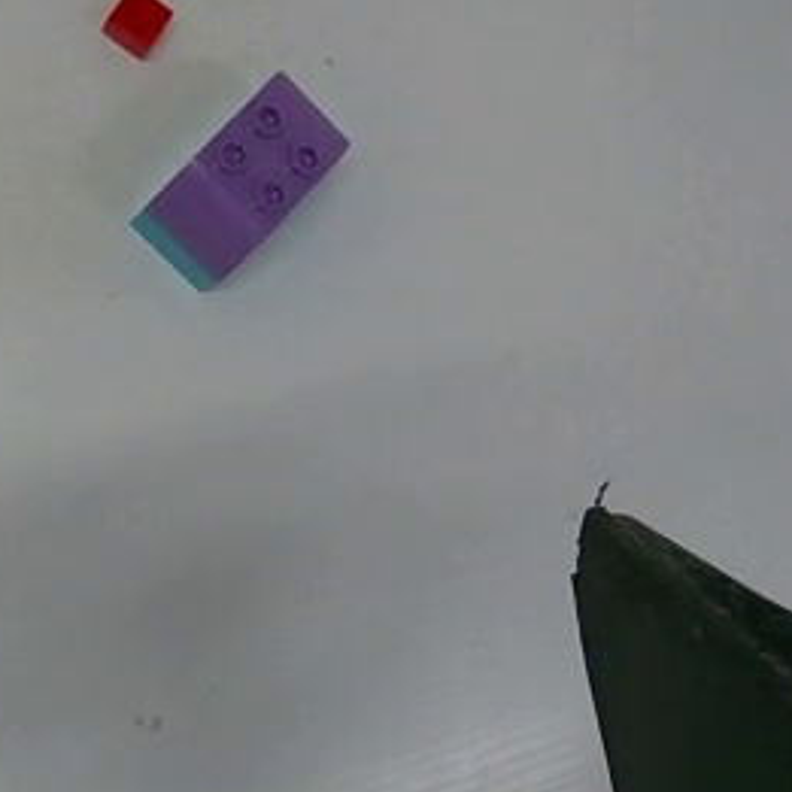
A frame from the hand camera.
the lego at [277, 144] depth value - 14 inches
